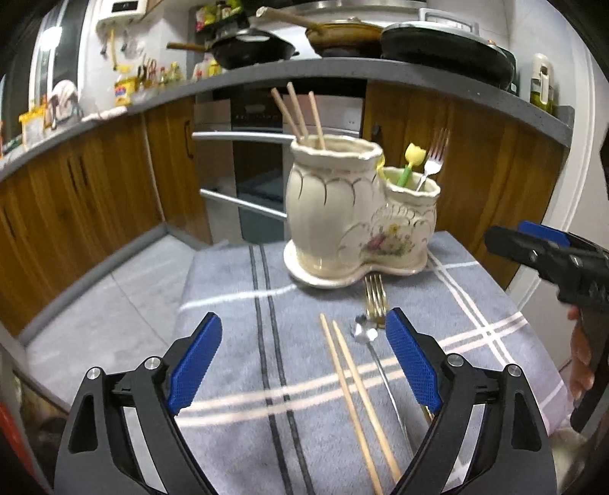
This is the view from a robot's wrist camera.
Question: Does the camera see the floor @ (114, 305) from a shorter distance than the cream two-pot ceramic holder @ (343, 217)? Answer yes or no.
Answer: no

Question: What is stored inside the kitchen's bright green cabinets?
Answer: The cabinets are brown wood, not green, and their contents can't be seen.

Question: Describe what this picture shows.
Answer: A gripper with blue pads reaches toward chopsticks, a spoon and a fork lying on a striped cloth, in front of a cream ceramic utensil holder in a kitchen with wooden cabinets.

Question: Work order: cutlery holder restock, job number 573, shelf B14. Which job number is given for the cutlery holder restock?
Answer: Job number 573

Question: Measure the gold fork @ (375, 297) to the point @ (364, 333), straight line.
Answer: about 2.0 in

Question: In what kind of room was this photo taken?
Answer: It was taken in a kitchen.

